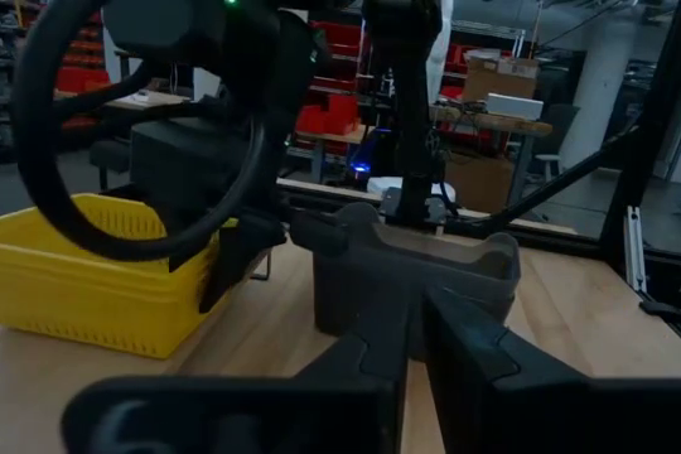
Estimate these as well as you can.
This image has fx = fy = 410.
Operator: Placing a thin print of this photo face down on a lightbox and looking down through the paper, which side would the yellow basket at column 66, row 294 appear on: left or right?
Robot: right
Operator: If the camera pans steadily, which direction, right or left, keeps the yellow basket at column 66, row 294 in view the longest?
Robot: left
